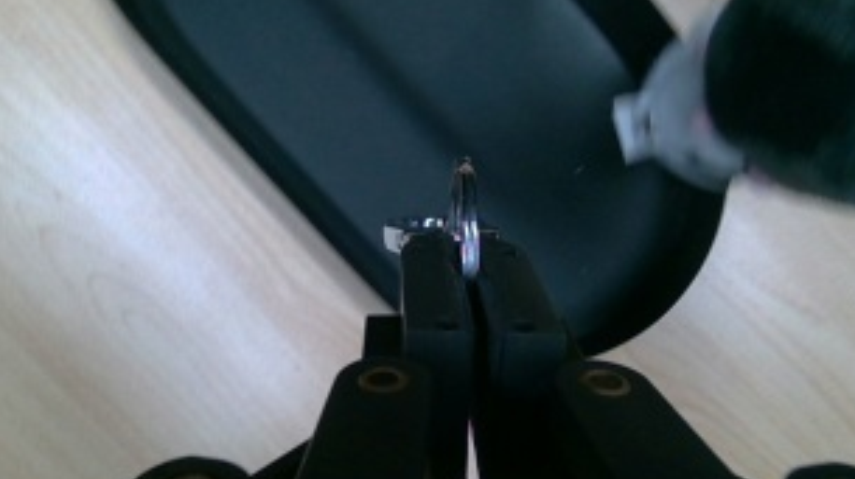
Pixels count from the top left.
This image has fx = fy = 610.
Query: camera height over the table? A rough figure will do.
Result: 268 mm
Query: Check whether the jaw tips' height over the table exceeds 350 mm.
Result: no
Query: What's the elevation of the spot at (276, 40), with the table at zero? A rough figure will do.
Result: 0 mm
